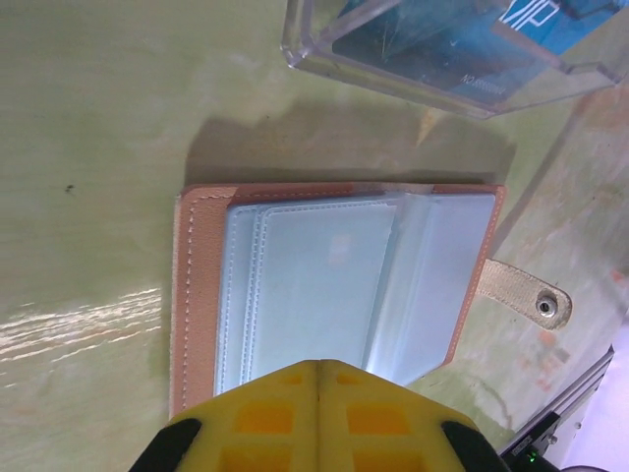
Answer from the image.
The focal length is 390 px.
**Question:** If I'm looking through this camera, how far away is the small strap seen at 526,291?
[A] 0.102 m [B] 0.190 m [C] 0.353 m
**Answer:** [B] 0.190 m

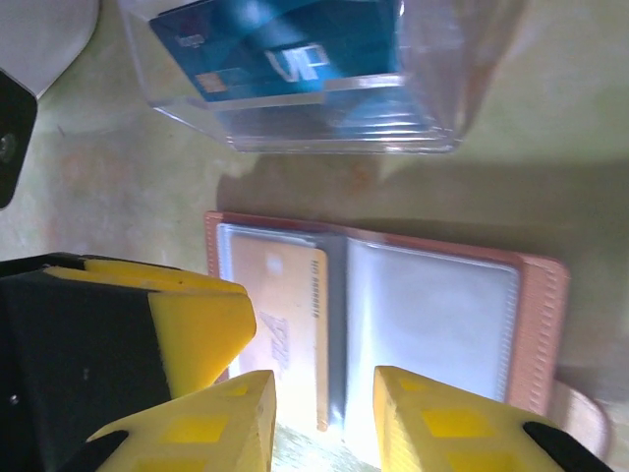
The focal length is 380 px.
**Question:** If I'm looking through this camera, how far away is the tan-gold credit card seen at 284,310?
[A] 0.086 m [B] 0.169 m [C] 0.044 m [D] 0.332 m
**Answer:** [B] 0.169 m

